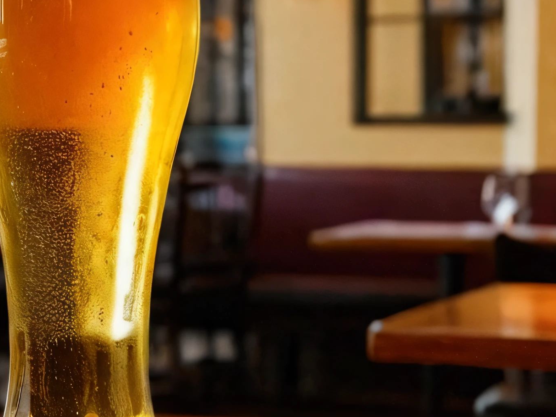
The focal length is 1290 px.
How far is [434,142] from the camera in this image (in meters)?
6.98

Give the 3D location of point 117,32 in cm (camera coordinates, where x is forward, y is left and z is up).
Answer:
(52, 6, 7)

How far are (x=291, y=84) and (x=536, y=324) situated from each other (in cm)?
542

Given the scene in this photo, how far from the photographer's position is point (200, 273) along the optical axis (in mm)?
5206

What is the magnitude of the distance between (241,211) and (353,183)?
89 centimetres

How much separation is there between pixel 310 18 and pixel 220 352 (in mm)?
1950

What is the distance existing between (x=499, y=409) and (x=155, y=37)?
239 centimetres

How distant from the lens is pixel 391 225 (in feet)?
15.5

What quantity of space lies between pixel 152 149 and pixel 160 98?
0.02 meters

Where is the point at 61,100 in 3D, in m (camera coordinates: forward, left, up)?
(0.52, 0.09, 0.04)

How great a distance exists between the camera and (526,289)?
7.82 ft

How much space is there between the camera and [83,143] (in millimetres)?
522

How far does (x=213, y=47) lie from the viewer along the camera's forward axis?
9.32m

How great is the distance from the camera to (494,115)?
6760 millimetres

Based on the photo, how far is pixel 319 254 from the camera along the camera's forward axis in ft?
21.2

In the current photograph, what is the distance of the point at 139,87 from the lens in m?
0.52

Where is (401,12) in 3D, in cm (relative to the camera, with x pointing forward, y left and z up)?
(699, -66, 105)

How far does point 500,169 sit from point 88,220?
18.6 feet
